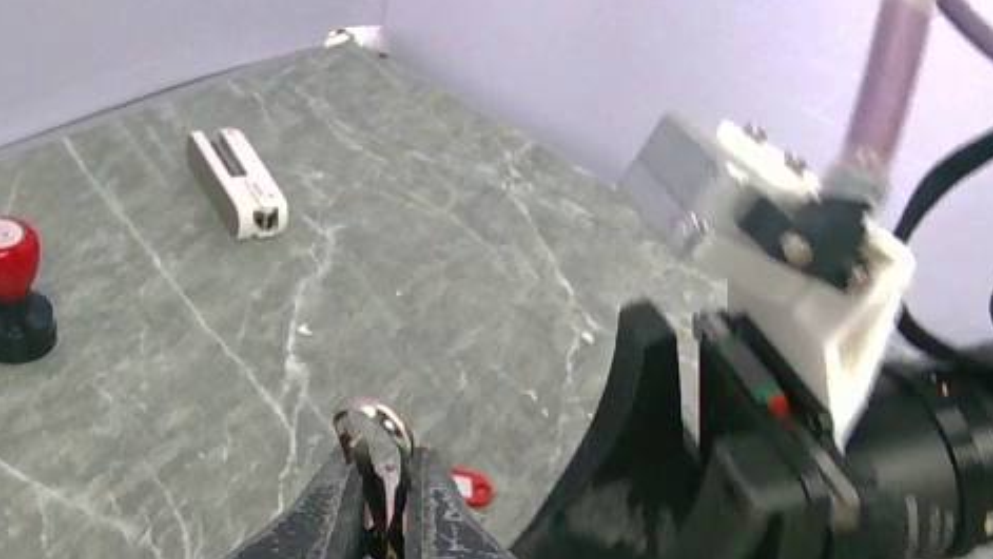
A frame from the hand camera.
Q: In a horizontally mirrored copy of this shot, the small white block @ (237, 180) sits on which side of the red knob @ (5, 279), right or left?
A) right
B) left
A: B
Q: Going straight to the red knob @ (5, 279) from the small white block @ (237, 180), does the wrist move toward the image's left or right side?
A) right
B) left
A: B
